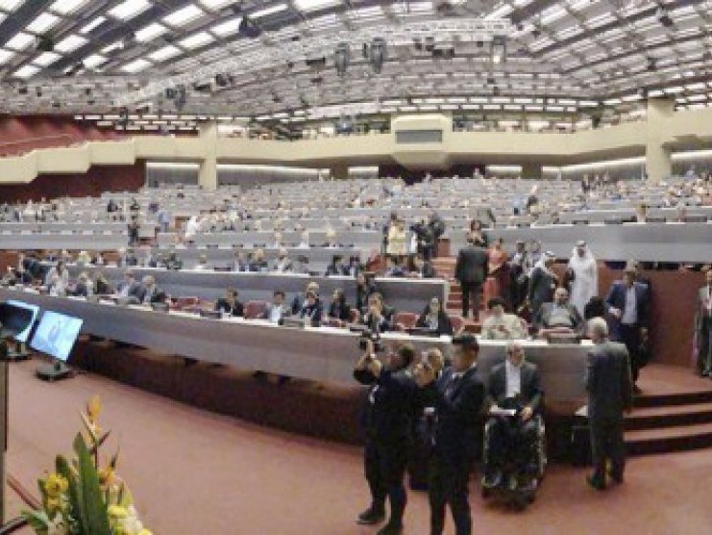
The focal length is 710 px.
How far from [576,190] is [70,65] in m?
18.7

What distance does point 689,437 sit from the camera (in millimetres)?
6680

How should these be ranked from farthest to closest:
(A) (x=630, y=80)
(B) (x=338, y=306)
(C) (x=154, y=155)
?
(C) (x=154, y=155) > (A) (x=630, y=80) > (B) (x=338, y=306)

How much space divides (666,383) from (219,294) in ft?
24.3

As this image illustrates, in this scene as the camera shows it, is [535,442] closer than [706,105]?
Yes

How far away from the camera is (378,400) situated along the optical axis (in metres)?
4.76

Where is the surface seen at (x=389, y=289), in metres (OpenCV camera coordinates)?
(0.47, 0.30, 9.93)

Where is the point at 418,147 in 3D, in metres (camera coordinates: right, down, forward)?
(3.01, -5.76, 34.25)

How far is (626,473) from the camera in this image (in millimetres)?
6056

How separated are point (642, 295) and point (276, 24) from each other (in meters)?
17.7

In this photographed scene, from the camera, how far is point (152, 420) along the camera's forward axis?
25.3 ft

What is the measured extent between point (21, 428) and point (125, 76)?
76.0ft

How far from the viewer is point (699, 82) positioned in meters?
28.9

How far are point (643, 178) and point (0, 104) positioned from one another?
2799 centimetres

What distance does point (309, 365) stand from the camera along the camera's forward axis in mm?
7152

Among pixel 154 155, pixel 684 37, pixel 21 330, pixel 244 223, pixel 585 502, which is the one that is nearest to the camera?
pixel 21 330

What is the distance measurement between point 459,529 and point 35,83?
26801 mm

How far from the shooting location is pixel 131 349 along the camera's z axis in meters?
9.93

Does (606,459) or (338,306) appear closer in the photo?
(606,459)

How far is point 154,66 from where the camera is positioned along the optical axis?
27.5 meters

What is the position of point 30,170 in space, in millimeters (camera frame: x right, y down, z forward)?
(-14300, -4239, 31062)

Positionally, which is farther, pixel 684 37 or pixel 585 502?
pixel 684 37

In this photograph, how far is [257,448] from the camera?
675cm
